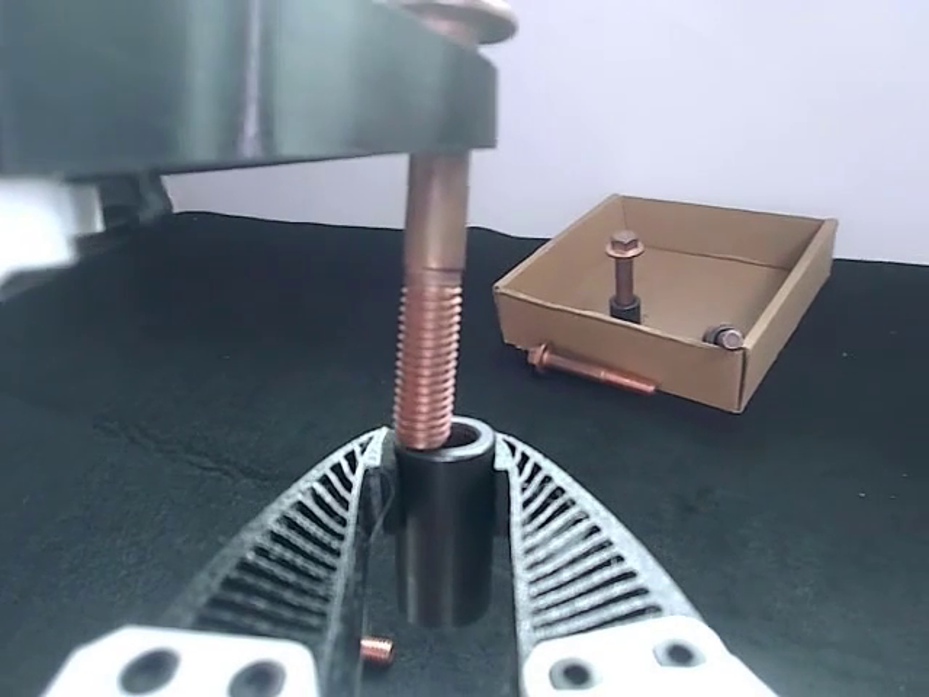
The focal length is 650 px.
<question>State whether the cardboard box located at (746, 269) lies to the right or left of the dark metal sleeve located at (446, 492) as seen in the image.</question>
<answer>right</answer>
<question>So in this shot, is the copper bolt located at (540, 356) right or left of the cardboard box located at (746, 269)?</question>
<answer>left</answer>
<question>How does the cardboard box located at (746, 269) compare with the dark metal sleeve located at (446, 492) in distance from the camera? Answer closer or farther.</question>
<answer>farther</answer>
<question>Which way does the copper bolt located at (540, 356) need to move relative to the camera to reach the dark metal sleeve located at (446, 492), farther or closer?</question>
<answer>closer</answer>
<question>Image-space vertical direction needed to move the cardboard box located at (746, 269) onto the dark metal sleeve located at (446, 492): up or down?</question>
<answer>down</answer>
